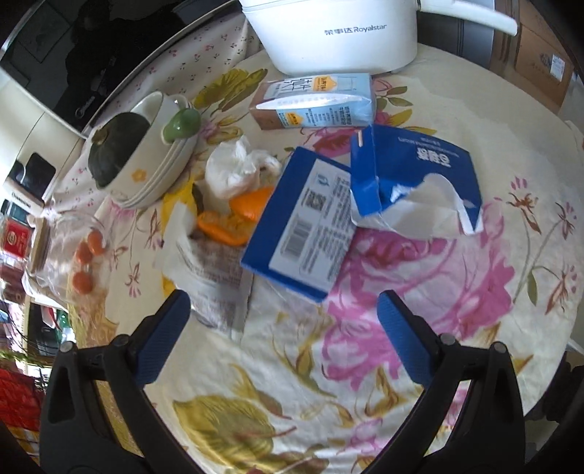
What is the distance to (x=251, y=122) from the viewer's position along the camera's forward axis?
0.785ft

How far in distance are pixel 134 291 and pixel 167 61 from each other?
0.345 meters

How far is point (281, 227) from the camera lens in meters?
0.132

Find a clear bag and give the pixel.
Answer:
[83, 255]

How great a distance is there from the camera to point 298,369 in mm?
136

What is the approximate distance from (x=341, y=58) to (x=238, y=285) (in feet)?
0.795

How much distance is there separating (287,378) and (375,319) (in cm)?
7.5

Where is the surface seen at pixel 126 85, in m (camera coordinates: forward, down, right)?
(0.233, -0.227, -0.244)

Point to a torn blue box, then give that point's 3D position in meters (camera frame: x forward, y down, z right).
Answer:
[313, 215], at (0.135, -0.009, 0.019)

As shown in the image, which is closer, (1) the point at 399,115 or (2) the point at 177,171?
(1) the point at 399,115

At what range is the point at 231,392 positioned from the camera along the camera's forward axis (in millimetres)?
143

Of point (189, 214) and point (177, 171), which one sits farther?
point (177, 171)

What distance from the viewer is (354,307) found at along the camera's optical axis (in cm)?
13.7

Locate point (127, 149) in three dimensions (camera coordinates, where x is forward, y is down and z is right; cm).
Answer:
(19.5, -8.9, -17.2)

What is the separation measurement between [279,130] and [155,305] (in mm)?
226

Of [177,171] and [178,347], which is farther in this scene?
[177,171]

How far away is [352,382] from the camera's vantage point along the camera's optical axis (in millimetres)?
119

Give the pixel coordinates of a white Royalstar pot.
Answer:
(339, 33)

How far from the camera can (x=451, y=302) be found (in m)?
0.111

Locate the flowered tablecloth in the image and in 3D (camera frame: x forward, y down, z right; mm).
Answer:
(329, 364), at (131, 92, 32)

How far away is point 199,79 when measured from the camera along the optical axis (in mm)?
318

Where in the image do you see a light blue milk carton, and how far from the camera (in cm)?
(313, 100), 17.2 cm
